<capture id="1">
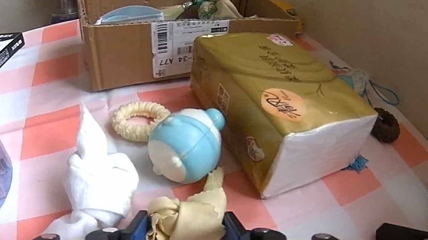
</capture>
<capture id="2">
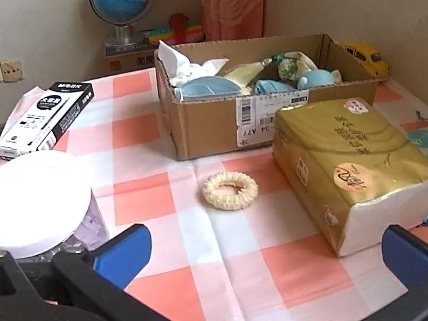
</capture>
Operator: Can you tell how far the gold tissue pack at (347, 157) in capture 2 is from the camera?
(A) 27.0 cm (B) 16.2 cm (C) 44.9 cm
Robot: (A) 27.0 cm
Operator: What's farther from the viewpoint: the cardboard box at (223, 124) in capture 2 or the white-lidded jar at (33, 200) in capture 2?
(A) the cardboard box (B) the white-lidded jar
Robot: (A) the cardboard box
